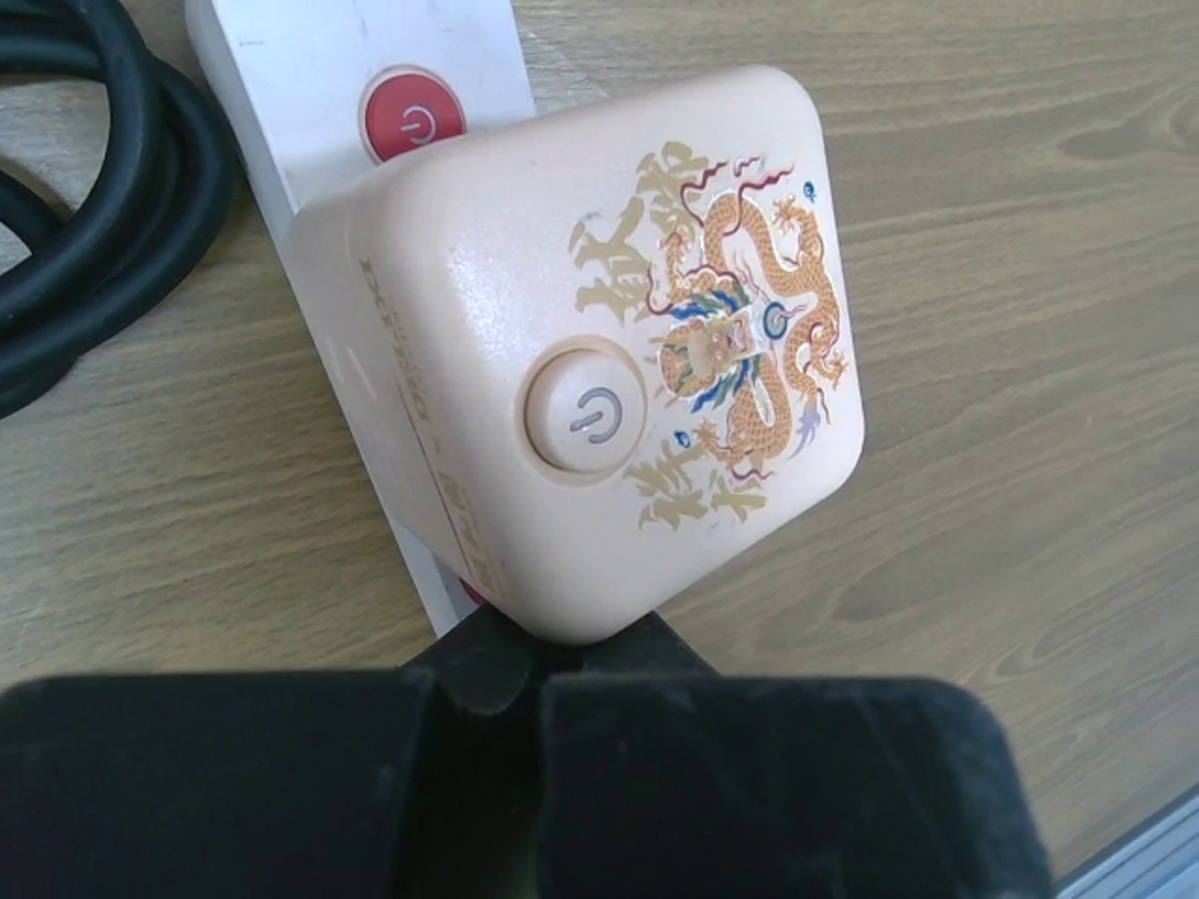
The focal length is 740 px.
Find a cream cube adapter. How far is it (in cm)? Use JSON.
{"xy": [592, 304], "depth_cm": 8.1}
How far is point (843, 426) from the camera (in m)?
0.104
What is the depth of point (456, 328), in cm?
7.5
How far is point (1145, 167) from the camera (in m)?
0.252
